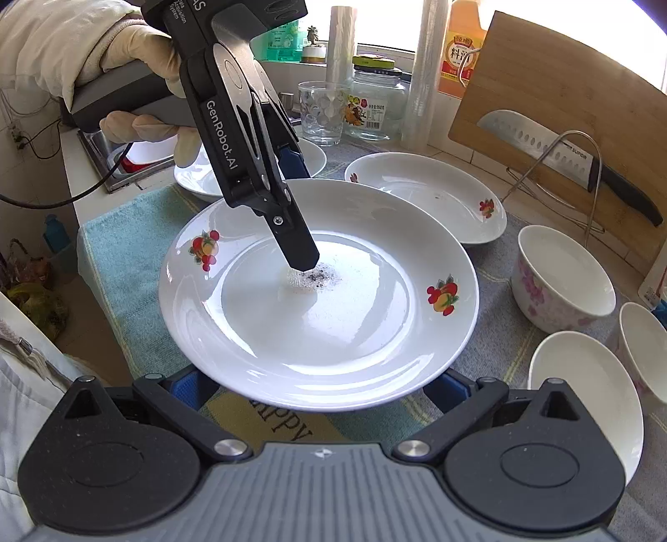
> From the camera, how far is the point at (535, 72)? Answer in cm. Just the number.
28.1
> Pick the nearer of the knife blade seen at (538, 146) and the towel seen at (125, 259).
towel
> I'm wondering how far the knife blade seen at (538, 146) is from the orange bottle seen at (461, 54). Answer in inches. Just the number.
8.7
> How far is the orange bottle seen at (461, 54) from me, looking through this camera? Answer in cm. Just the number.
37.6
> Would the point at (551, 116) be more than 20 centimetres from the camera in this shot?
Yes
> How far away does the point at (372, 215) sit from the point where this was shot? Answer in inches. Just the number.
8.1
